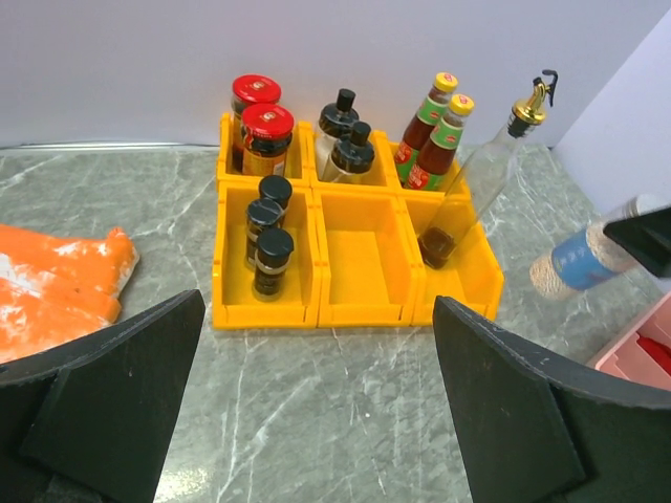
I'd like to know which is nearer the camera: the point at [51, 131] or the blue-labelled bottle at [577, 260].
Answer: The blue-labelled bottle at [577, 260]
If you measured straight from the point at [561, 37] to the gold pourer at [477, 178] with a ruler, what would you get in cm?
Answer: Roughly 38.9 cm
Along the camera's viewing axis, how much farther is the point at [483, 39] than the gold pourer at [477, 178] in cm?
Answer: Roughly 15.4 cm
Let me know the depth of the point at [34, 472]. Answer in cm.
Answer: Roughly 6.9 cm
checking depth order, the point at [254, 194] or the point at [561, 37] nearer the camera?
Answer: The point at [254, 194]
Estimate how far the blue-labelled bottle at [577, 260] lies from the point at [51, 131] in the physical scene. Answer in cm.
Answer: Roughly 70.5 cm
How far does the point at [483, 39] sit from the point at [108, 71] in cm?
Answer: Roughly 55.2 cm
